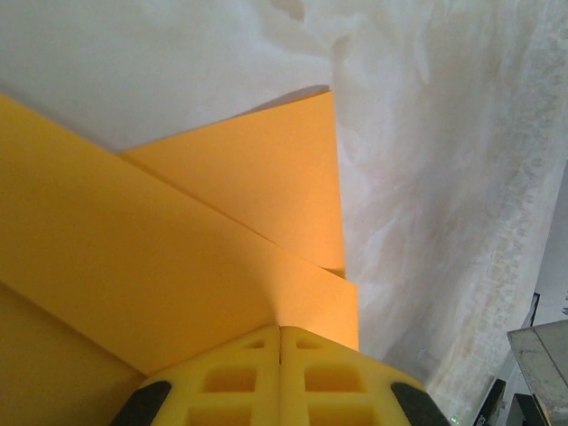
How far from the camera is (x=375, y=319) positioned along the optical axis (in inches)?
5.49

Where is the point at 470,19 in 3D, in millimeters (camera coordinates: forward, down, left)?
(143, -78, -75)

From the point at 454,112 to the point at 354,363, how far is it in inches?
4.86

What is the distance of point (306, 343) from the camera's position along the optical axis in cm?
8.2

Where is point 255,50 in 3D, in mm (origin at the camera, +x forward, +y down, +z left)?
(70, -32, 6)

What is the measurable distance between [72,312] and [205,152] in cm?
3.5

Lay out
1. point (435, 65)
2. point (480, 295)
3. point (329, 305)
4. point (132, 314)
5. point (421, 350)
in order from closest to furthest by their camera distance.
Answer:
point (132, 314) < point (329, 305) < point (435, 65) < point (421, 350) < point (480, 295)

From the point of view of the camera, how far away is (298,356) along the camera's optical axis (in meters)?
0.074

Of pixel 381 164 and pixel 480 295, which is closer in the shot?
pixel 381 164

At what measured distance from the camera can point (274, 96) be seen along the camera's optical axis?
76mm

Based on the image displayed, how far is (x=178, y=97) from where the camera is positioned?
60 mm

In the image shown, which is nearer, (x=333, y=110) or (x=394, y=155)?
(x=333, y=110)

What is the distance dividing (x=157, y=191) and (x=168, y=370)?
3.5 cm

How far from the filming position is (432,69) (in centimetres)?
12.8

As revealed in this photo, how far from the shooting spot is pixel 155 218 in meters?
0.061

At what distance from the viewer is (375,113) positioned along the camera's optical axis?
0.350ft

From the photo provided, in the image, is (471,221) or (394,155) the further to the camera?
(471,221)

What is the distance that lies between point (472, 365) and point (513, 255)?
0.109 meters

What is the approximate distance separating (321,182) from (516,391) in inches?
23.53

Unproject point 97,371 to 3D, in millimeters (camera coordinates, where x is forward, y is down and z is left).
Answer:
(60, 28, 32)

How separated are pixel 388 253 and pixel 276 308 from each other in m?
0.062

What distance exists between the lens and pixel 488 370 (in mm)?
385

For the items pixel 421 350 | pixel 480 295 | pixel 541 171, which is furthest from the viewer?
pixel 541 171
